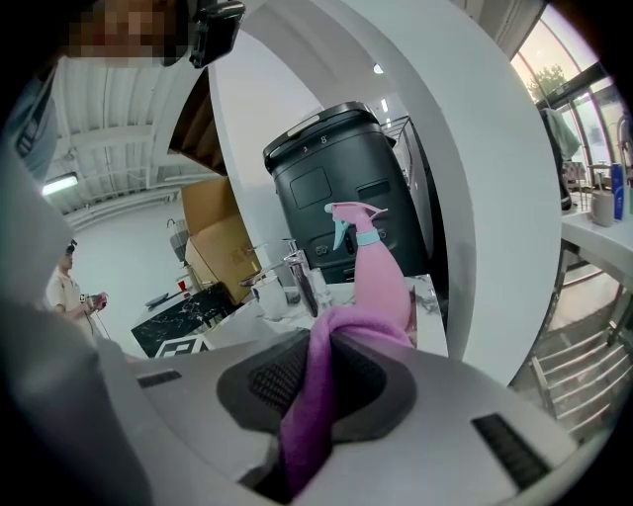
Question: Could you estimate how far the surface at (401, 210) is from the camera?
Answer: I'd say 48.1 centimeters.

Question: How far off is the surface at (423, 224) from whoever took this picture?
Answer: 71.0 centimeters from the camera.

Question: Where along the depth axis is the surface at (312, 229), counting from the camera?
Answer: I'd estimate 59.8 centimeters.

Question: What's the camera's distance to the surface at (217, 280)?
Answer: That's 74.1 centimeters.

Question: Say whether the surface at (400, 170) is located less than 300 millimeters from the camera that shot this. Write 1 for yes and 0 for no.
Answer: 0

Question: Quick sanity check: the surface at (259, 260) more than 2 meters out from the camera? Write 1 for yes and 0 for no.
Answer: 0

